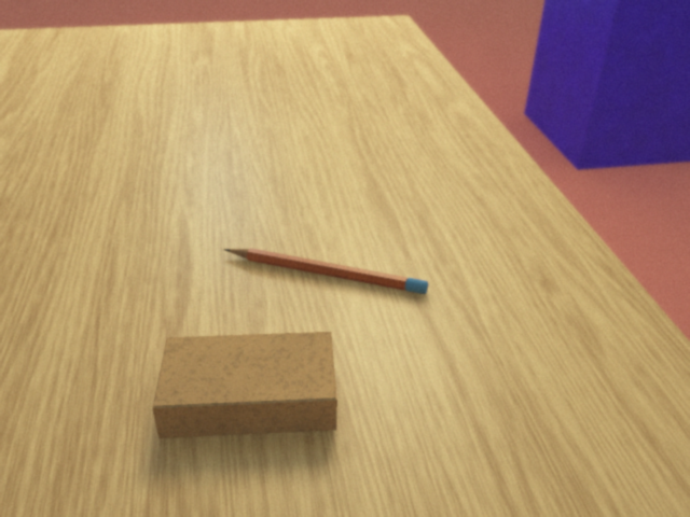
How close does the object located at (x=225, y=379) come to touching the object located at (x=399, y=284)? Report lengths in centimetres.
~6cm
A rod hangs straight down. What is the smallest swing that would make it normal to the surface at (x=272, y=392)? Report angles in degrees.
~0°
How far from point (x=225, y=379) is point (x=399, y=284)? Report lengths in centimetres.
~12cm
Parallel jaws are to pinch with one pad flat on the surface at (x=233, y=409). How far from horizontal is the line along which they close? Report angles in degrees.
~2°
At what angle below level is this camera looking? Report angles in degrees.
~36°
